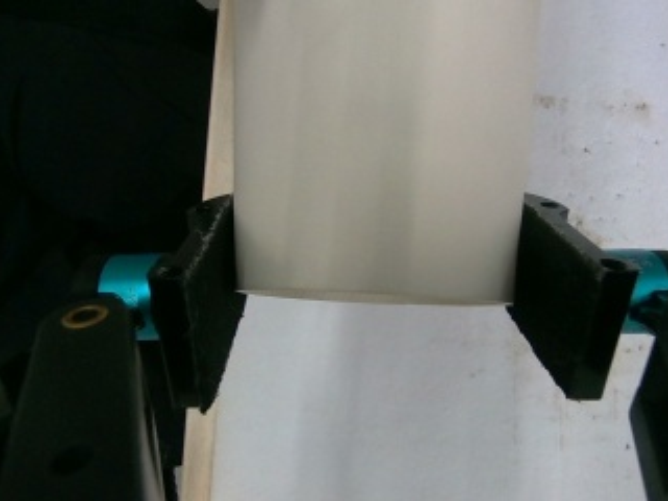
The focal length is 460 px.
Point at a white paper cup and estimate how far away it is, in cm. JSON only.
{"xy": [383, 84], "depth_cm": 6.5}
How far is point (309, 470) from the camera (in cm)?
21.2
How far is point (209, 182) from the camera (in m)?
0.226
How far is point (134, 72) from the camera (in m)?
0.363
